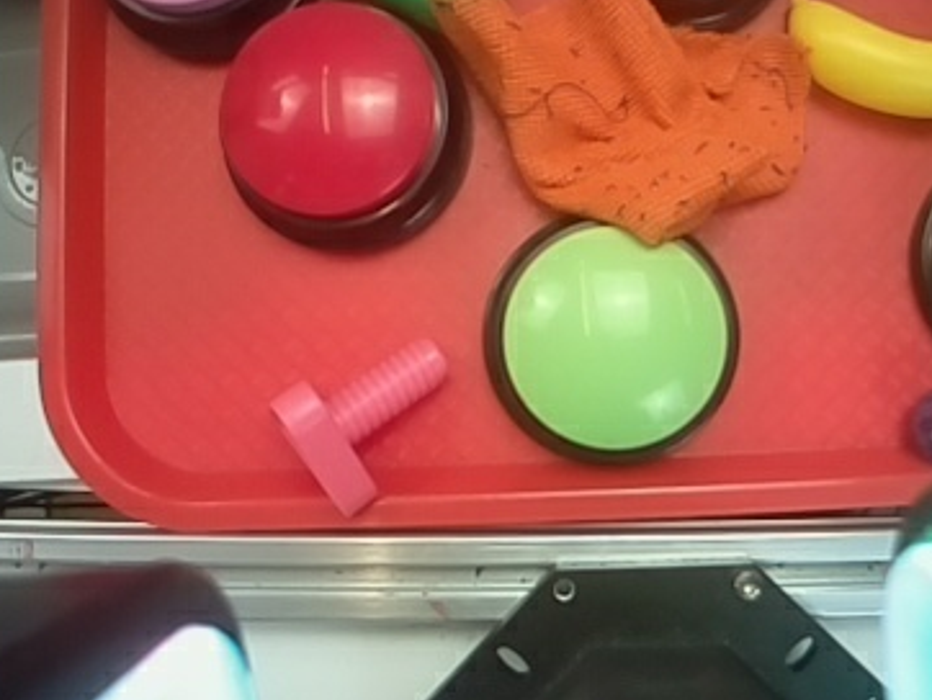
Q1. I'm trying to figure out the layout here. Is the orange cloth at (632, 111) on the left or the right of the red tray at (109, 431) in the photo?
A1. right

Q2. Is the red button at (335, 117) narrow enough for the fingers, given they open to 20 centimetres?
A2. yes

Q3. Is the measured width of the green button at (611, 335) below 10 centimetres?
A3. yes

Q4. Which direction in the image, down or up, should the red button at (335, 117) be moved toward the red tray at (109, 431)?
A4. down

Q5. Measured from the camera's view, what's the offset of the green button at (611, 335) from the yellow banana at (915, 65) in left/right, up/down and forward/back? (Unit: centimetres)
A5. left: 10.3 centimetres, down: 9.0 centimetres, back: 2.0 centimetres

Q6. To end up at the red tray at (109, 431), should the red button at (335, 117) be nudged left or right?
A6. left

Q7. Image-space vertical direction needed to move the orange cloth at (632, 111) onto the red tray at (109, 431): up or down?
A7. down

